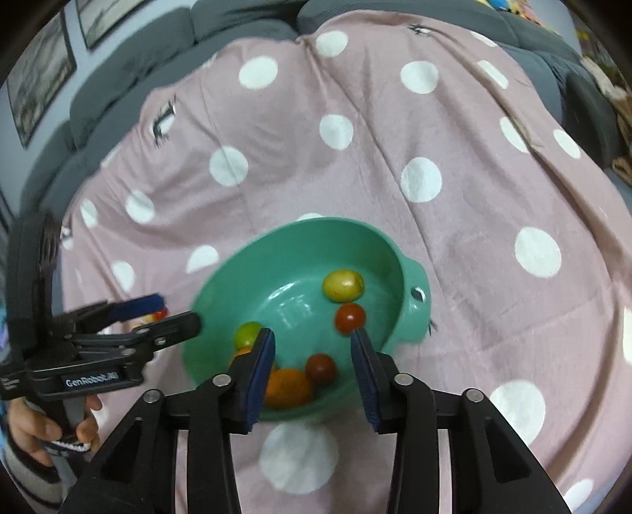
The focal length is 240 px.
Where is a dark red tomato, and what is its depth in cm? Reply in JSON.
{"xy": [321, 369], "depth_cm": 19.3}
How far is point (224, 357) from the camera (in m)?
0.233
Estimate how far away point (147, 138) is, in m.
0.337
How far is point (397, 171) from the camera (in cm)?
33.6
